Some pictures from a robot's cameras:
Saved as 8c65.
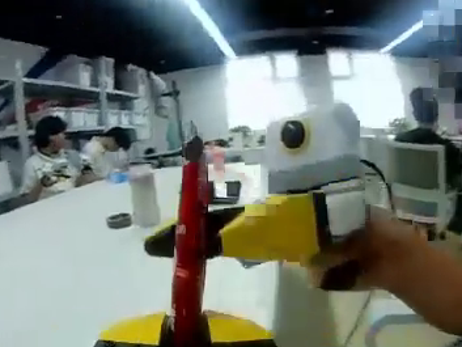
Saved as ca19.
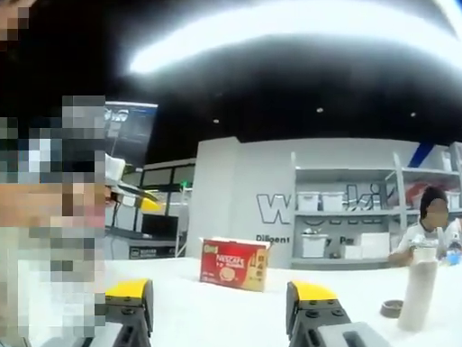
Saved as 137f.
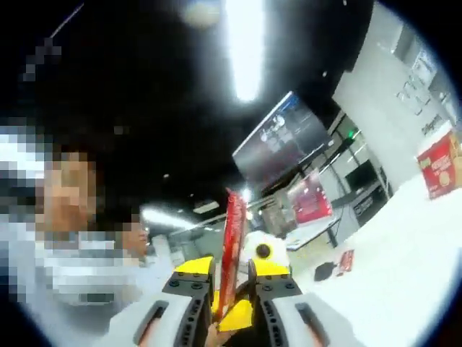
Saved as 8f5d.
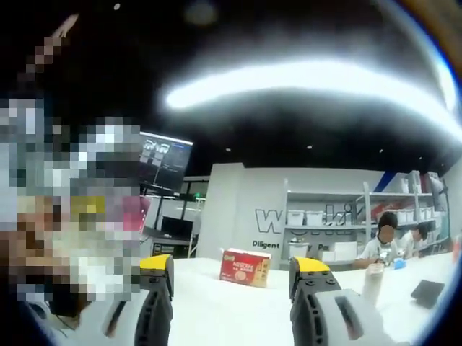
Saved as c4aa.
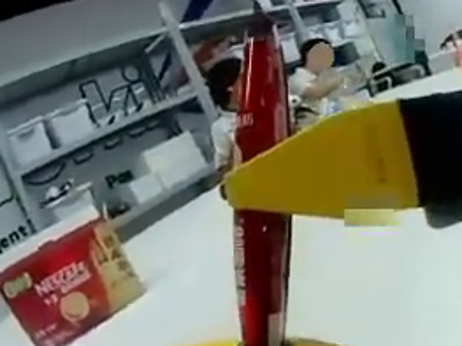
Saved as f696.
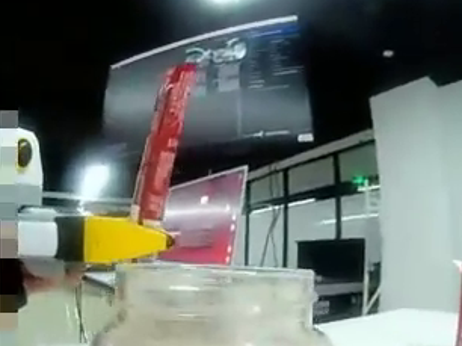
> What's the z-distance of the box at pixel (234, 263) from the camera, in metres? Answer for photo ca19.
0.61
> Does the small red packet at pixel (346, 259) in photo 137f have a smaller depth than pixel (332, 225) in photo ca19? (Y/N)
Y
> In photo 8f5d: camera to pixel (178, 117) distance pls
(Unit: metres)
2.35
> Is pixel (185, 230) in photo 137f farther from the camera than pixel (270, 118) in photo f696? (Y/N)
Y
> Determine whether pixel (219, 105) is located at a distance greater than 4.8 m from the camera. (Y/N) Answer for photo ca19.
N
